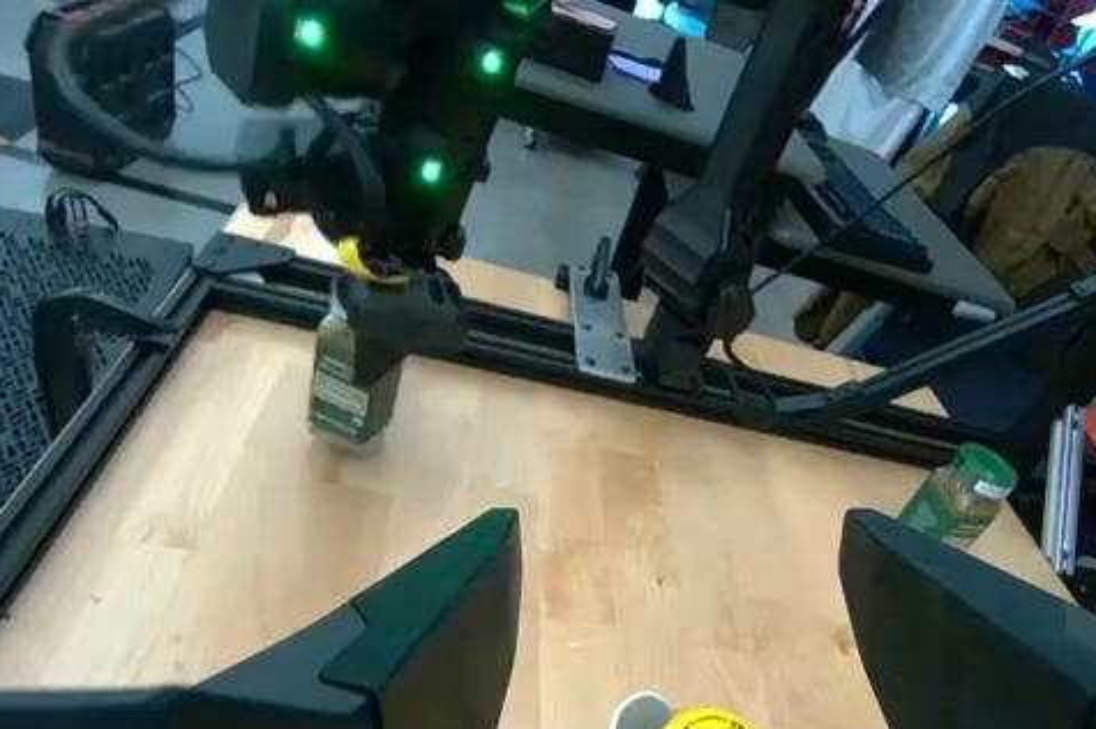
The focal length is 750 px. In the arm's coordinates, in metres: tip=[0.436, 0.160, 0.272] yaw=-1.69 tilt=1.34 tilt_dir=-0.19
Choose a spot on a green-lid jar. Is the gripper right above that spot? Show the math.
Green-lid jar: at (351, 379)
Going straight down, the gripper lands: below the image
Error right in the image: about -0.119 m
Error up in the image: about 0.310 m
Image right, in the arm's axes = (cos(yaw), sin(yaw)) = (cos(-1.69), sin(-1.69)) = (-0.119, -0.993)
Image up, in the arm's axes = (-sin(yaw), cos(yaw)) = (0.993, -0.119)
Move = error right * image right + error up * image up = -0.119 * (-0.119, -0.993) + 0.310 * (0.993, -0.119) = (0.322, 0.081) m
Target = tip + move = (0.436, 0.160) + (0.322, 0.081) = (0.758, 0.241) m
Distance to move = sqrt(0.322^2 + 0.081^2) = 0.332 m
Lined up (within 0.02 m)? 0.332 >= 0.02, so no
